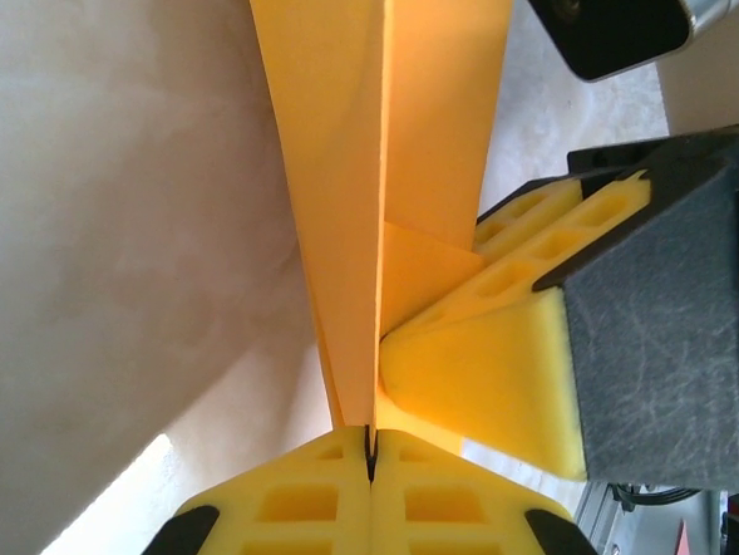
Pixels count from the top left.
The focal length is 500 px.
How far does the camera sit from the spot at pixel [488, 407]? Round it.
Roughly 0.09 m
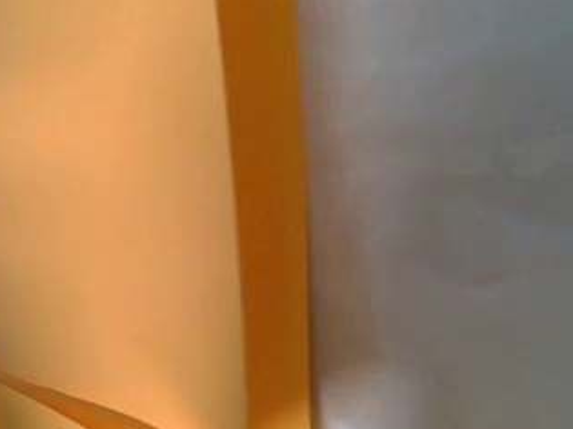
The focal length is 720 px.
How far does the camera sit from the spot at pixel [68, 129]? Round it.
Roughly 0.12 m
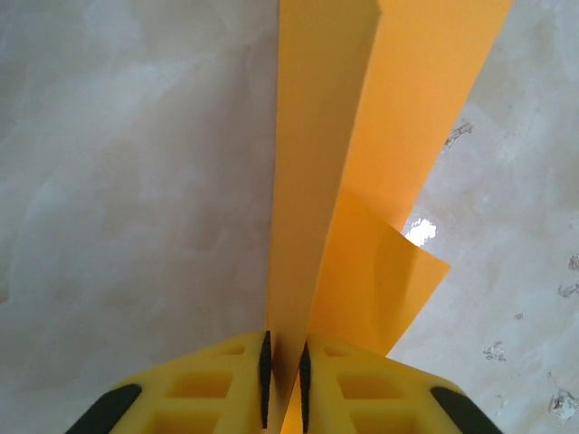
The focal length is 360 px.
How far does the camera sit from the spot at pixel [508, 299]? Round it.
Roughly 0.13 m
